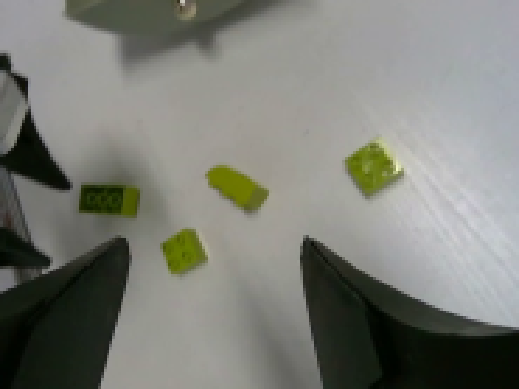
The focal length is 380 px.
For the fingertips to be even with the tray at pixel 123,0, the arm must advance 10.3 inches.
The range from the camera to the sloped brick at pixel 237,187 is 12.4 inches.
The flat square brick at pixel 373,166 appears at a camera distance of 11.1 inches.
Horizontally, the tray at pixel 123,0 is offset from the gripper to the left.
